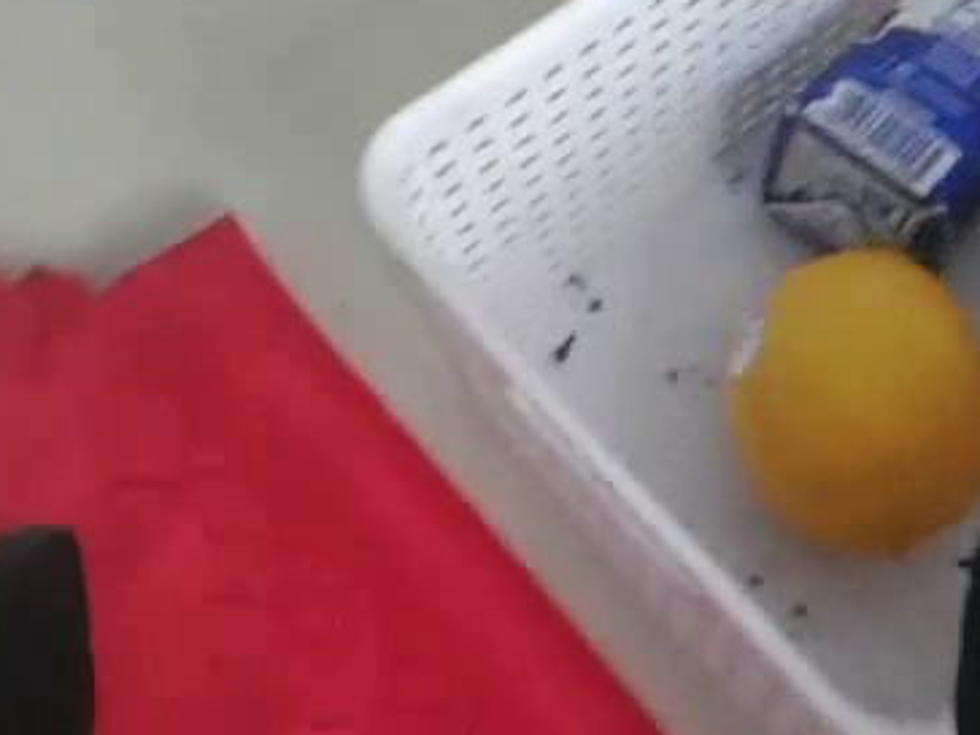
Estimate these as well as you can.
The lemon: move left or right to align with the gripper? Left.
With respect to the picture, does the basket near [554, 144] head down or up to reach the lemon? Down.
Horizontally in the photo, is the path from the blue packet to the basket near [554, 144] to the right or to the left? Left.
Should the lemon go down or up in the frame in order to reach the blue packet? Up.
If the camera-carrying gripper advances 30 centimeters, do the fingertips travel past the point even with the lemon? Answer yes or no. Yes.
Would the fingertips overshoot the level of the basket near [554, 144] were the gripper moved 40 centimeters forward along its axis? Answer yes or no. Yes.
